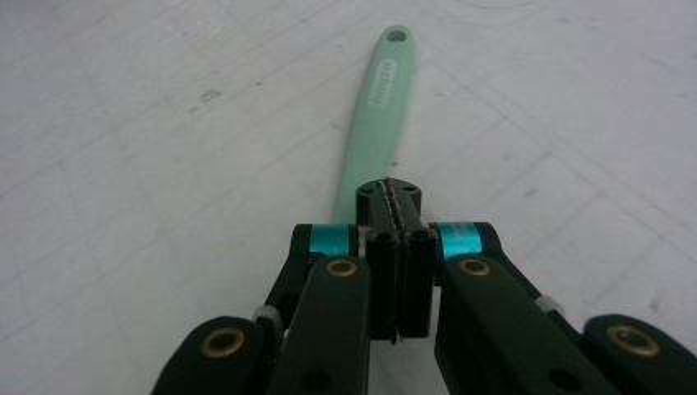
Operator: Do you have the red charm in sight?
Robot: no
Operator: At which pixel can you see a green handle, and how far away, in cm?
Robot: <373, 124>, 12.6 centimeters
